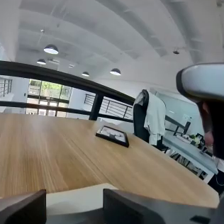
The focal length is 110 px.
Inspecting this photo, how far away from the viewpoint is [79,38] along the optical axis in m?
4.321

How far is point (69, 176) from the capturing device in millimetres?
171

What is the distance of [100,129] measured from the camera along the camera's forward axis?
0.547m

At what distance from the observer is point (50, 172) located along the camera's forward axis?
157mm

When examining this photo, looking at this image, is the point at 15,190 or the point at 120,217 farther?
the point at 15,190

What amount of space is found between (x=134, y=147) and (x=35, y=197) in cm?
49.1

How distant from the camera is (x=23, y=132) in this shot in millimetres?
253

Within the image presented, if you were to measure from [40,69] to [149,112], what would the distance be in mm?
833

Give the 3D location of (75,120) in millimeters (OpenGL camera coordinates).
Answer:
(-204, -46, -585)

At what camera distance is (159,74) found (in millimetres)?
4968

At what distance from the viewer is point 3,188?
0.075 meters

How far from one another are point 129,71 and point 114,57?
1.050 metres

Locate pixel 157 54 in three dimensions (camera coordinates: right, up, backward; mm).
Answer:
(2112, 2566, -4828)

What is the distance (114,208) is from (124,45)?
18.121ft

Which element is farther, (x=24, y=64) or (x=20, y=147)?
(x=24, y=64)

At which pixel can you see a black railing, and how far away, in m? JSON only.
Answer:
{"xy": [25, 71], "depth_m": 0.457}

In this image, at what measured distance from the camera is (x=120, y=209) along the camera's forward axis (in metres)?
0.057

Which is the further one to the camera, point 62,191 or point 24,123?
point 24,123
